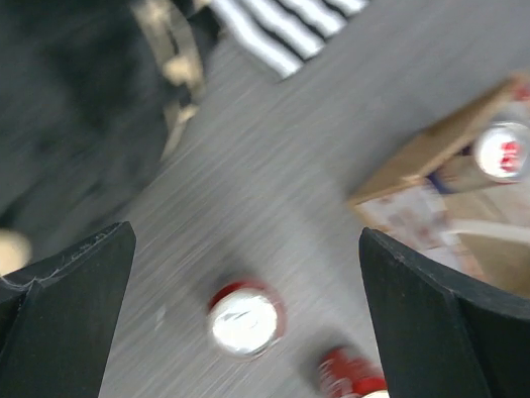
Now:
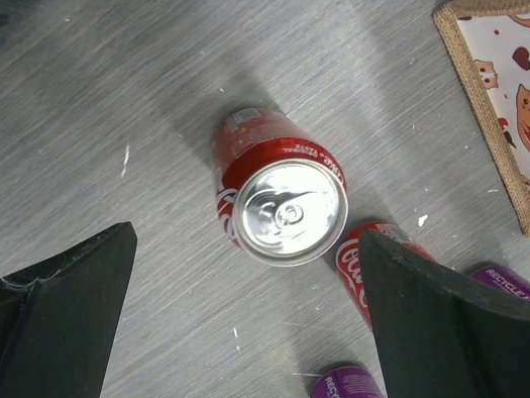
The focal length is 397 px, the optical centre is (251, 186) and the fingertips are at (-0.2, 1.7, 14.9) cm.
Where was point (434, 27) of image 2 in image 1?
[348, 209]
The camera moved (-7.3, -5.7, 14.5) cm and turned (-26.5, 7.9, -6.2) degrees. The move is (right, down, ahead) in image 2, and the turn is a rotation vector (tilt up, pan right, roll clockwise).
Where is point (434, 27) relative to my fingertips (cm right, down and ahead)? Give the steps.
Match in image 1: (348, 209)
Lens distortion: small
With the camera's turn undone = (348, 209) rotated by (26.5, -7.9, 6.2) degrees = (303, 26)
Shift in x = 303 - 434 = -131 px
Pixels from centre = 303 - 251 = 52 px
Depth = (focal length * move right - pixels from centre * move ahead) / shift = (397 * (-7.3) - 52 * 14.5) / (-131) = (-2898.1 - 754) / (-131) = -3652.1 / (-131) = 27.9 cm
Right of the camera ~ 13.1 cm
Down from the camera ~ -11.3 cm
From the fingertips = (right, down, depth) - fingertips = (13.1, -11.3, 27.9) - (-0.2, 1.7, 14.9) = (13.3, -13.0, 13.0) cm
Would closing now pinch that exact spot? no
